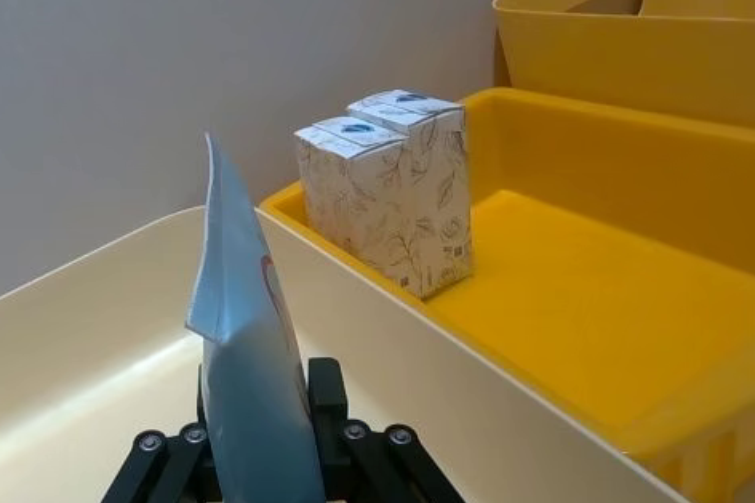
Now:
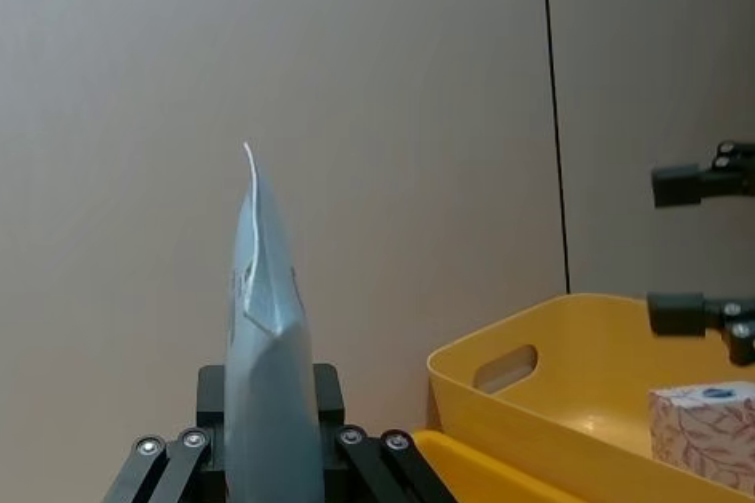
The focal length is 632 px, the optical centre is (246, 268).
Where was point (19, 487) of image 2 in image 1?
[13, 166]
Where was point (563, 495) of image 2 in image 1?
[665, 117]
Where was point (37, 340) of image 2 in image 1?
out of view
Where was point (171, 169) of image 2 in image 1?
out of view
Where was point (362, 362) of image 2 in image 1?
[409, 8]
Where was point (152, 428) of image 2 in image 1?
[155, 94]
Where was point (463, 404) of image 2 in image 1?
[537, 40]
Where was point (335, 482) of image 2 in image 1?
on the gripper
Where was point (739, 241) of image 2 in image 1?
out of view
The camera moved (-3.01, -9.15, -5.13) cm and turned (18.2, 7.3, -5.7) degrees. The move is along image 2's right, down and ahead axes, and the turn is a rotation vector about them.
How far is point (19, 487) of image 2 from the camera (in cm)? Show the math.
Match in image 1: (13, 166)
Lens distortion: small
Without the rotation = (13, 166) rotated by (-18.2, -7.3, 5.7) degrees = (-80, 340)
Parallax in y = 340 - 487 = -147 px
Pixels from centre = 340 - 268 = 72 px
Depth = (focal length × move down - pixels from centre × move ahead) / parallax = (632 × (-9.15) - 72 × (-5.13)) / (-147) = (-5782.8 - (-369.36)) / (-147) = -5413.44 / (-147) = 36.8 cm
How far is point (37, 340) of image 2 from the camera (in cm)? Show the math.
Match in image 1: out of view, so can't triangulate
Estimated depth ≈ 35.6 cm
